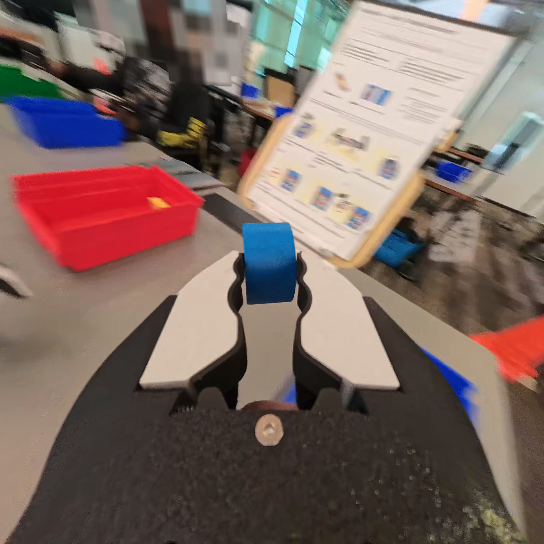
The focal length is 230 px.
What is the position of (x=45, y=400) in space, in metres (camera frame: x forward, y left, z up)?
(0.291, 0.288, -0.164)

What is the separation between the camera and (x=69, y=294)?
0.40 meters

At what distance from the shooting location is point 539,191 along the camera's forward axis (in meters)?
4.55

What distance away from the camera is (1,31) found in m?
1.17

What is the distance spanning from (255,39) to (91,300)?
6659 mm

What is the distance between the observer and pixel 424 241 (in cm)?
217.5

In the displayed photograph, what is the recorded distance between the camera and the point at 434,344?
53.8cm

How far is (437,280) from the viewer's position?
2.09 meters

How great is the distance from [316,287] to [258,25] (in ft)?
23.34

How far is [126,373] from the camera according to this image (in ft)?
0.21

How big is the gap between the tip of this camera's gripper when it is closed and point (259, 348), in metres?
0.31

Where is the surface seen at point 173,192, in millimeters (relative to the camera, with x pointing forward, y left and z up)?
(608, 263, 211)

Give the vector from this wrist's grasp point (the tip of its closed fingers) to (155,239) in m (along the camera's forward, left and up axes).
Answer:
(0.380, 0.266, 0.064)

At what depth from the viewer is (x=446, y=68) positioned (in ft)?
1.32

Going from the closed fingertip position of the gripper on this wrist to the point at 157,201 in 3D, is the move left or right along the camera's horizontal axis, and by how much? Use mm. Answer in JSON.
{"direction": "left", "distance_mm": 315}

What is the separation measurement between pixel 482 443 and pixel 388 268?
71.53 inches

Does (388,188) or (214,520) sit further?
(388,188)

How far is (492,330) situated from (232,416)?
2441 mm

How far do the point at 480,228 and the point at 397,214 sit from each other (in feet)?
14.39

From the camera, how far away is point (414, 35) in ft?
1.38

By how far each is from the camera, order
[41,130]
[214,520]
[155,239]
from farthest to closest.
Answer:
[41,130], [155,239], [214,520]

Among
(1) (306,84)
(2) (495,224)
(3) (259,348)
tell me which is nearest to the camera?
(3) (259,348)

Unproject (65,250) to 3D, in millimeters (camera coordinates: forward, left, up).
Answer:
(392, 355, 36)

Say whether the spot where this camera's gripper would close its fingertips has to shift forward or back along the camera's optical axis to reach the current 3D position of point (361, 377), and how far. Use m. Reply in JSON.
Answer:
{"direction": "back", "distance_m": 0.079}

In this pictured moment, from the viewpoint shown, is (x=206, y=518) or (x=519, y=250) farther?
(x=519, y=250)

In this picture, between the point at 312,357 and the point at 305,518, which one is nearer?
the point at 305,518

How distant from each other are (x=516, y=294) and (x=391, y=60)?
2946 millimetres
